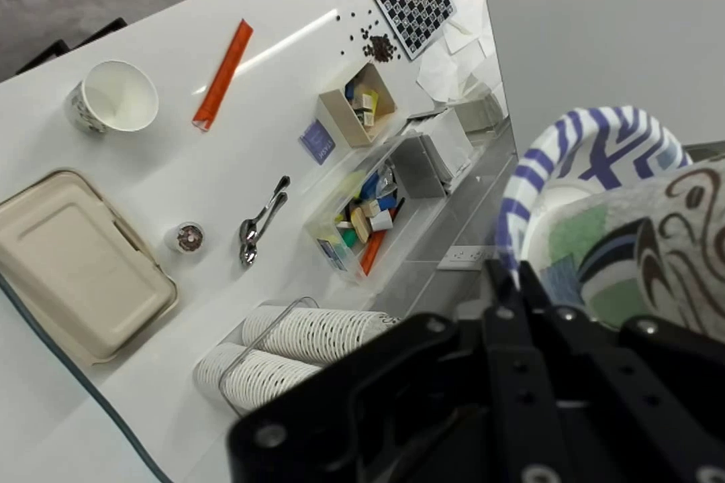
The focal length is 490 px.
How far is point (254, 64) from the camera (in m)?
0.901
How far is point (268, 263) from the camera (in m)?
0.920
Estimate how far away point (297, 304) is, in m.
0.860
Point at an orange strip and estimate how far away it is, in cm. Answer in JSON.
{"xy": [204, 118], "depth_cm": 82.3}
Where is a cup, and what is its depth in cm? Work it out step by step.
Pixel: (111, 101)
Edge pixels: (66, 98), (156, 94)
Size in the image = √((156 − 66)² + (98 − 94)²) = 90 px
Actual size ≈ 11.1 cm
Distance from the camera = focal length × actual size / size in the image = 490 × 11.1 / 90 = 60.4 cm
